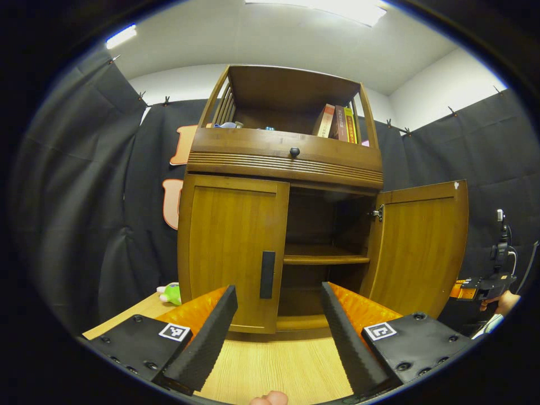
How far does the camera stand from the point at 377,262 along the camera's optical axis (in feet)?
1.341

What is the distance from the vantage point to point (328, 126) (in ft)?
2.075

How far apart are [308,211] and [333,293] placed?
683mm

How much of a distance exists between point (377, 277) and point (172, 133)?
1336 mm

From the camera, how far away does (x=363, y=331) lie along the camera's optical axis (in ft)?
0.203

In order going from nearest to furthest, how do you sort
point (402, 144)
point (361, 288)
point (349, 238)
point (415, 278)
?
point (415, 278)
point (361, 288)
point (349, 238)
point (402, 144)

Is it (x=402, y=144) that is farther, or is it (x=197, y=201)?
(x=402, y=144)

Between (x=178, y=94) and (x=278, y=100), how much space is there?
907mm

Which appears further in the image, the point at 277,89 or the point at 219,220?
the point at 277,89

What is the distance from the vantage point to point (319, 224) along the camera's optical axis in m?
0.793

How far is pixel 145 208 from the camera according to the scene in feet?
3.048

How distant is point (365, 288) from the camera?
1.436 feet

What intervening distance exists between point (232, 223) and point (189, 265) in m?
0.182

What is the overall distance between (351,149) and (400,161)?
33.72 inches

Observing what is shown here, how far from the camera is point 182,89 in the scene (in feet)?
3.477

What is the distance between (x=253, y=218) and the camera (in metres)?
0.450

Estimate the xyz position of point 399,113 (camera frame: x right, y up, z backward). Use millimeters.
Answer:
(1431, 1145, -1395)

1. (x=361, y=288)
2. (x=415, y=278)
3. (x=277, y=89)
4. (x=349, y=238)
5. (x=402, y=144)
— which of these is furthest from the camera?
(x=402, y=144)

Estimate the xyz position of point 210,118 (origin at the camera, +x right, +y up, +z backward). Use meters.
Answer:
(-0.244, 0.384, -0.631)

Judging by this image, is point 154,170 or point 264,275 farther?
point 154,170

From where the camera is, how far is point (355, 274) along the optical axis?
1.743ft

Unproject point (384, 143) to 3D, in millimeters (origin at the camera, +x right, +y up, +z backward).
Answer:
(780, 469, -993)

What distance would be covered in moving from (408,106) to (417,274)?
202.7 cm
